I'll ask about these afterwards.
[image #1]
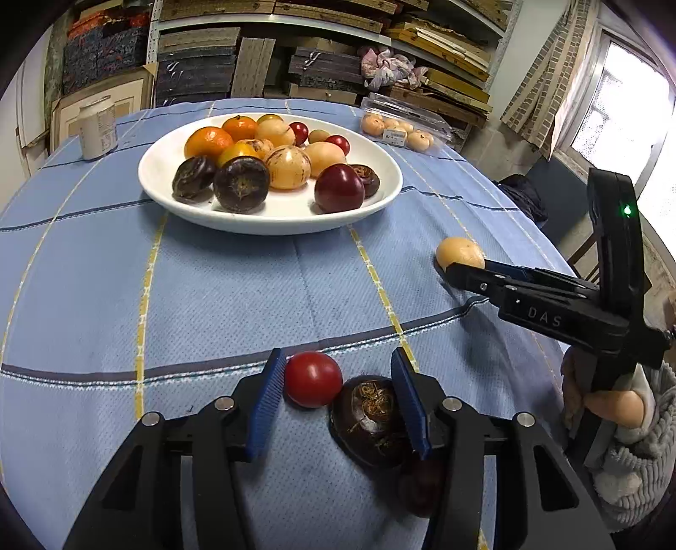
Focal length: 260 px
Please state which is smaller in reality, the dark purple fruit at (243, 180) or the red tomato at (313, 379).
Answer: The red tomato.
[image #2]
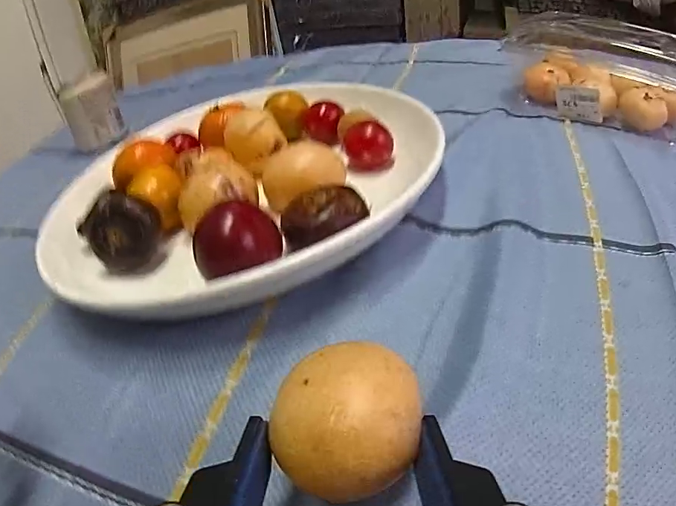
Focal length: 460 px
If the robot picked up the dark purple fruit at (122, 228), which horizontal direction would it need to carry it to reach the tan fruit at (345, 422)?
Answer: Right.
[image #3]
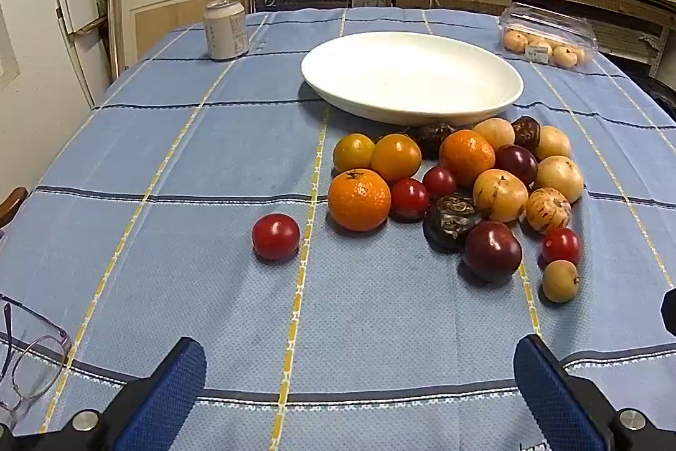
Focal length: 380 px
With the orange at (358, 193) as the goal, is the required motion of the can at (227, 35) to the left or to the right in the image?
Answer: Right.
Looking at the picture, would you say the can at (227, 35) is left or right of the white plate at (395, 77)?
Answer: Left.
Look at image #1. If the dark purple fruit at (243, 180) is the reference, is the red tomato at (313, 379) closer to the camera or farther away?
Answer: Closer.
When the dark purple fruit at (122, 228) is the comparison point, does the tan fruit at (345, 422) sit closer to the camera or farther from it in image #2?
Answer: Closer.
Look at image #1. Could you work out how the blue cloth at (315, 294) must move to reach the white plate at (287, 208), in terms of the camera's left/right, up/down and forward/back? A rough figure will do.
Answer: Left: 3 cm / up: 7 cm / forward: 3 cm.
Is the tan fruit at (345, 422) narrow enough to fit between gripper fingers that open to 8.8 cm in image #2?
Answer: Yes.
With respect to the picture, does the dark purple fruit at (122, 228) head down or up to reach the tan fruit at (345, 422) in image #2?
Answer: Down.
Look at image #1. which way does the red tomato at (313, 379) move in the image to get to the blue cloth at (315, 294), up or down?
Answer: Up.
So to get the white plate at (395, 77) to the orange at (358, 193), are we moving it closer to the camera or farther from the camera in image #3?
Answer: Closer.
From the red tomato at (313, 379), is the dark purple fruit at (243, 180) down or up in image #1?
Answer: Up.
